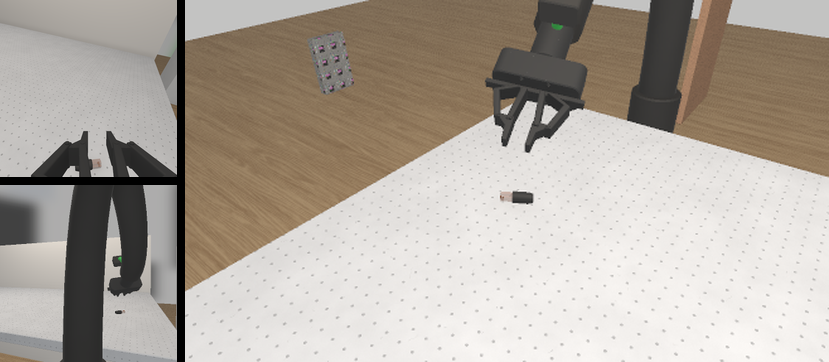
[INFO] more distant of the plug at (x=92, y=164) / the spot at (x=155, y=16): The spot at (x=155, y=16).
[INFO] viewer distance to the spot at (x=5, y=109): 25.8 cm.
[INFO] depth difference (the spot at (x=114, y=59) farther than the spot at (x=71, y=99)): 30.4 cm.
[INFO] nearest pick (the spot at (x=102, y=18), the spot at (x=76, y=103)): The spot at (x=76, y=103).
